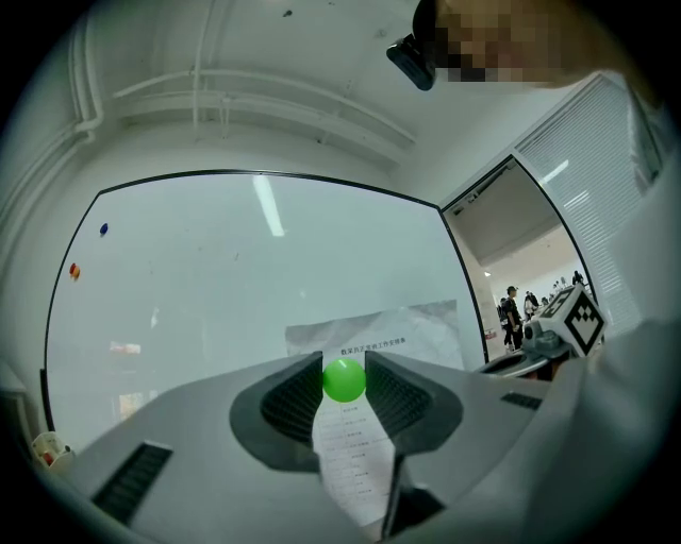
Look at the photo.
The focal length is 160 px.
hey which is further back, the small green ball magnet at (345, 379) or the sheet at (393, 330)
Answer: the sheet
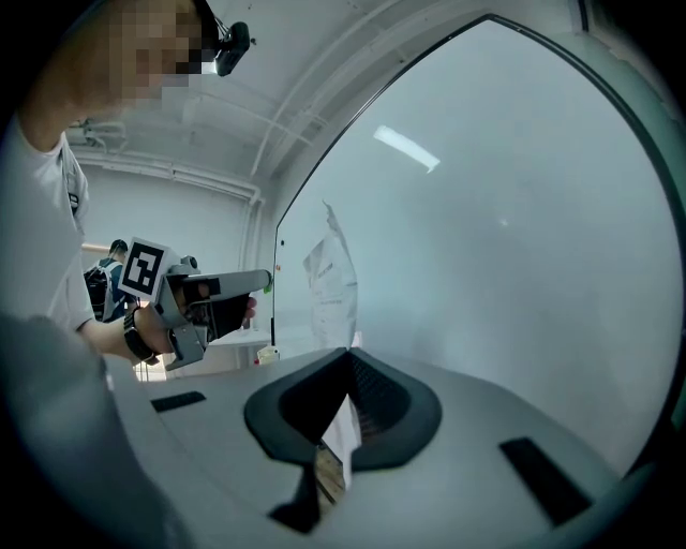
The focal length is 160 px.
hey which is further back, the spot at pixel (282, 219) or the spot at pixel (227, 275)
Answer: the spot at pixel (282, 219)
